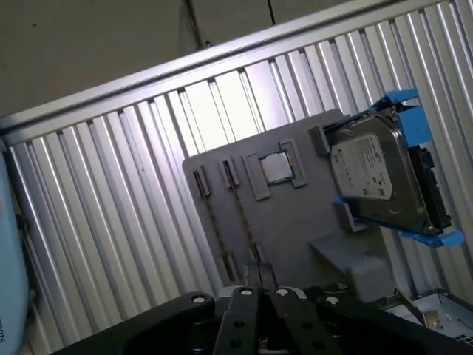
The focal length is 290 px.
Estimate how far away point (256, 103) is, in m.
0.360
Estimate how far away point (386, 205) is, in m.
0.257
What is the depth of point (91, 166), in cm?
36.0
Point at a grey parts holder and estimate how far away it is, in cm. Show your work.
Position in the image: (268, 211)
Edges: (260, 134), (310, 286)
Apparent size = √((310 - 260)² + (286 - 134)²) = 160 px
Physical size ≈ 19.6 cm
Depth = focal length × physical size / apparent size = 290 × 19.6 / 160 = 35.5 cm
